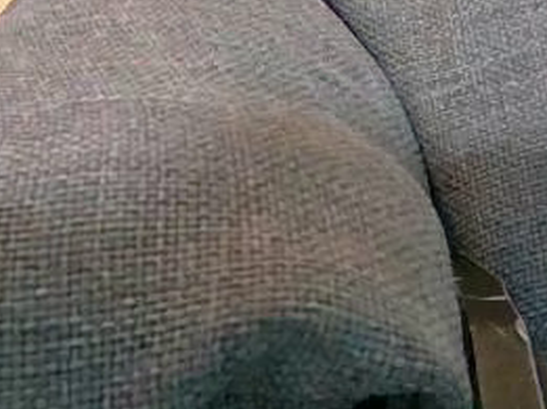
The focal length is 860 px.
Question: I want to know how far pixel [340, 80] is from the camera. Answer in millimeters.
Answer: 99 millimeters

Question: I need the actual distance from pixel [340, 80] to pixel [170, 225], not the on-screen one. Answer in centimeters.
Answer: 4.2 centimeters

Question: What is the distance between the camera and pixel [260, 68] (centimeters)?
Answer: 9.2 centimeters

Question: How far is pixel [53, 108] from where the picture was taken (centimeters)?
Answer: 7.6 centimeters

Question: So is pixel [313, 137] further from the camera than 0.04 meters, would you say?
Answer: yep

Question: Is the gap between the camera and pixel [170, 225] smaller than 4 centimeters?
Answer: nope

